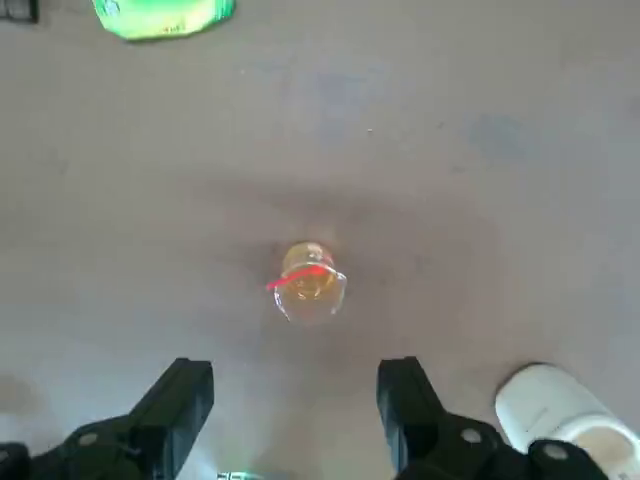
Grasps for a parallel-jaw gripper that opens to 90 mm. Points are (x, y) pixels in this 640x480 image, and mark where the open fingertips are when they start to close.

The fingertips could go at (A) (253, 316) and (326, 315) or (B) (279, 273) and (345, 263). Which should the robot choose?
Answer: B

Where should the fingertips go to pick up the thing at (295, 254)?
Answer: [[277, 268], [343, 269]]

